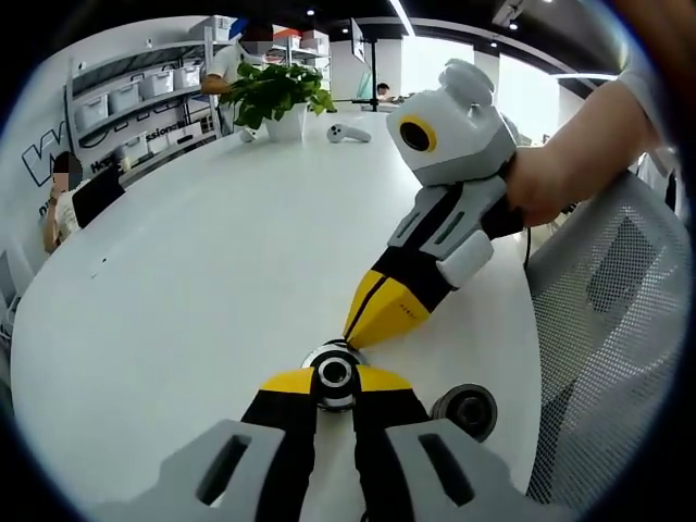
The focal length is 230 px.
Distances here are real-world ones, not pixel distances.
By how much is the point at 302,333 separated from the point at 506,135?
192mm

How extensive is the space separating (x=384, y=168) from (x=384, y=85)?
15.252 feet

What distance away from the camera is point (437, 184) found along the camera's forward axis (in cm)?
15.2

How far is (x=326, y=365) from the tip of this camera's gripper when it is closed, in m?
0.01

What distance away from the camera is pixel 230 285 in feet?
0.65

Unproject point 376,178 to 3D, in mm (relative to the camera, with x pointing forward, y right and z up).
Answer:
(377, 54, 148)

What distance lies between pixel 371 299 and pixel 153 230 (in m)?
0.38

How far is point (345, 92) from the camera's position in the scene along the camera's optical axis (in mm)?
3810

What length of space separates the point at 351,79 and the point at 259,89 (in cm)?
456.3

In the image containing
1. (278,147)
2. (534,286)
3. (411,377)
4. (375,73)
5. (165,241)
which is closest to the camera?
(411,377)

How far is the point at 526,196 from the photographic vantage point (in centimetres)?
11.3

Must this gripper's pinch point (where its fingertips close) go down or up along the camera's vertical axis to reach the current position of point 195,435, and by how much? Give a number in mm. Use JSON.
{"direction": "down", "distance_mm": 55}

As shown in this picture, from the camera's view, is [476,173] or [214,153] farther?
[214,153]

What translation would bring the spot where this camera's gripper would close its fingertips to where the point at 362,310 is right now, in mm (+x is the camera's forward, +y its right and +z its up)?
(25, 7, 30)

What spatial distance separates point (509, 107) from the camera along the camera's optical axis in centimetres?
293.4

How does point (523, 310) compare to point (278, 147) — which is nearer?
point (523, 310)

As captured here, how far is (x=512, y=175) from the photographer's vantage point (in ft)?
0.36

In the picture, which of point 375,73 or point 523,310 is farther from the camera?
point 375,73

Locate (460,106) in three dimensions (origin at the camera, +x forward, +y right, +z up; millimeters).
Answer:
(95, 65, 90)

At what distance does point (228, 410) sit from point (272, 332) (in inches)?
2.71

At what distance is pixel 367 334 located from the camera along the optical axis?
0.13 metres

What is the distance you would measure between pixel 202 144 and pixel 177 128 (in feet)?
1.37

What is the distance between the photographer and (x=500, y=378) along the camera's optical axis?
12.5cm

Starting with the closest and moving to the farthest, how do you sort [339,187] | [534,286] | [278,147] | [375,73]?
[534,286], [339,187], [278,147], [375,73]

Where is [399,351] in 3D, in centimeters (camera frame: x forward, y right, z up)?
(15.0, 3.8, -6.1)

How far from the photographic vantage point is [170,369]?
0.424ft

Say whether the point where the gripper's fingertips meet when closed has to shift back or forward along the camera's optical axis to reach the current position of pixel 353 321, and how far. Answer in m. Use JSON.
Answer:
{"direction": "forward", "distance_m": 0.028}
